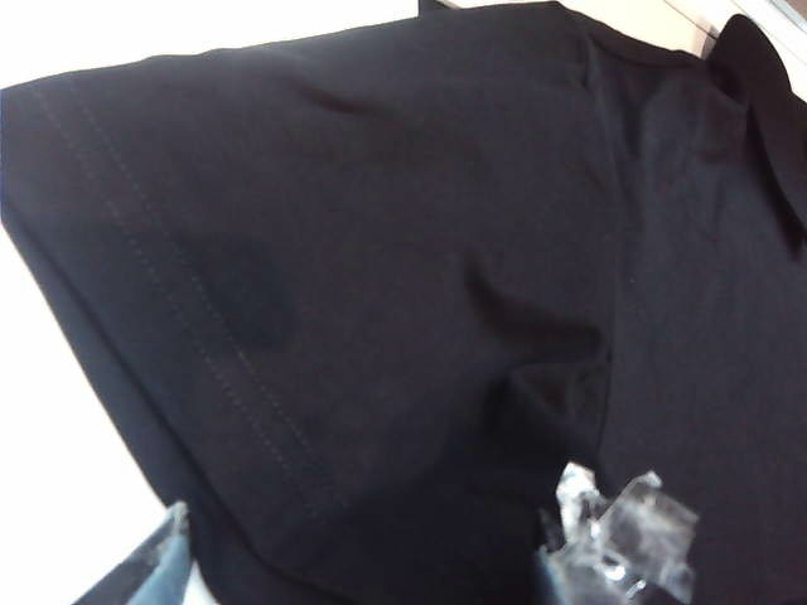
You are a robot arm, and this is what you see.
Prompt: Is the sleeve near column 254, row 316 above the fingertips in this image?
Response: Yes.

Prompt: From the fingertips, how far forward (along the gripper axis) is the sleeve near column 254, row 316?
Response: 3.9cm forward.

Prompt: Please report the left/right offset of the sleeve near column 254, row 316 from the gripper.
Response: From here, 2.5cm to the left.

